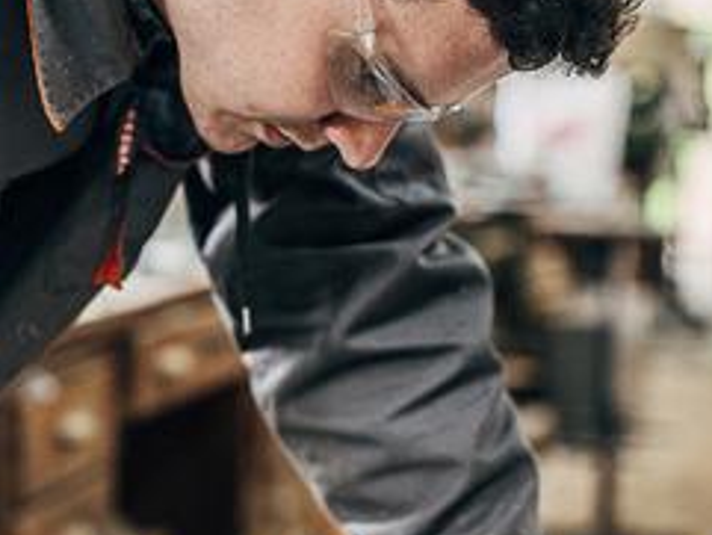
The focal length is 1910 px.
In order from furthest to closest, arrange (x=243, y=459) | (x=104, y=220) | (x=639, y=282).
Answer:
(x=639, y=282)
(x=243, y=459)
(x=104, y=220)

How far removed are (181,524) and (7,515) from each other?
102 centimetres

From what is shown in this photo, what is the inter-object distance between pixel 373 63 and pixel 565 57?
11cm

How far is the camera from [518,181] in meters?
4.95

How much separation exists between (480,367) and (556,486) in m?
3.96

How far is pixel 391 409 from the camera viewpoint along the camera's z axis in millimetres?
1297

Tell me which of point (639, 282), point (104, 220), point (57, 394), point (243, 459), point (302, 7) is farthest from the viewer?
point (639, 282)

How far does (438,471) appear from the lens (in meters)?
1.28

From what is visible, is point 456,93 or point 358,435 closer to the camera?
point 456,93

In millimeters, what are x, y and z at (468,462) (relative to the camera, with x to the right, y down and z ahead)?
(74, 130, 1278)

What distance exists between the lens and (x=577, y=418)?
15.4 feet

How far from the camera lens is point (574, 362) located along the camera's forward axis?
183 inches

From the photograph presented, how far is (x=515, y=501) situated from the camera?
50.7 inches

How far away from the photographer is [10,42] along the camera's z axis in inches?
41.2

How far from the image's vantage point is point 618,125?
507 cm

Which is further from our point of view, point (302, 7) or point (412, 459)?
point (412, 459)

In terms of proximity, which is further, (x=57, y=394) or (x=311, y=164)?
(x=57, y=394)

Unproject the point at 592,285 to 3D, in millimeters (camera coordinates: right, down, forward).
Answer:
(576, 46, 4798)

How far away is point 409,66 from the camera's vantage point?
3.34 ft

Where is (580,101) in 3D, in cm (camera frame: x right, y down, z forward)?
(57, -42, 503)

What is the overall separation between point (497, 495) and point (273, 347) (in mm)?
187

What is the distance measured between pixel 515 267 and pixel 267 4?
3.63 metres

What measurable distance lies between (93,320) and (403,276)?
134cm
